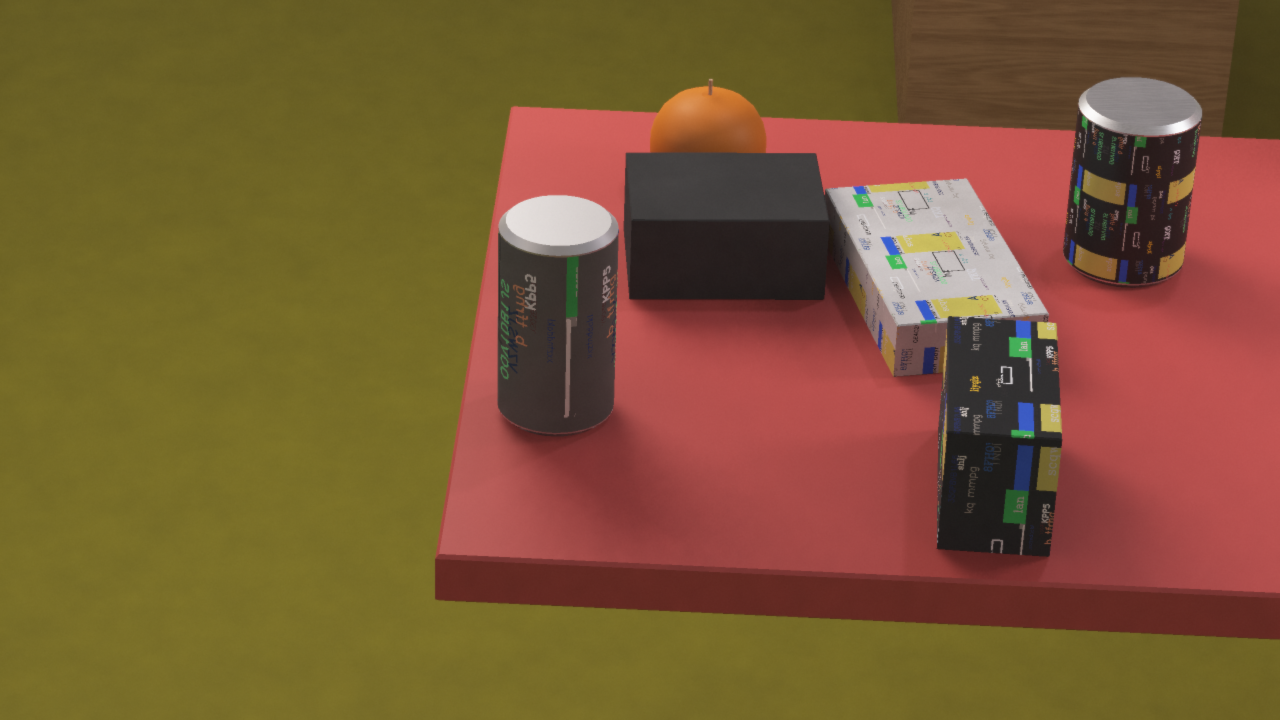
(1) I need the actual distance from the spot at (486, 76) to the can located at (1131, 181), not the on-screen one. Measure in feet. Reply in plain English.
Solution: About 6.5 feet apart.
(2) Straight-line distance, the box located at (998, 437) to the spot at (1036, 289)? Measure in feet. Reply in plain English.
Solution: 1.0 feet
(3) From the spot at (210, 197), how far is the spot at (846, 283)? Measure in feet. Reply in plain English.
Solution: My estimate is 5.6 feet.
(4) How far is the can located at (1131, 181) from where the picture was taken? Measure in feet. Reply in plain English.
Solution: It's 6.5 feet away.
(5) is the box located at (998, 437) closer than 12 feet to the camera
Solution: Yes.
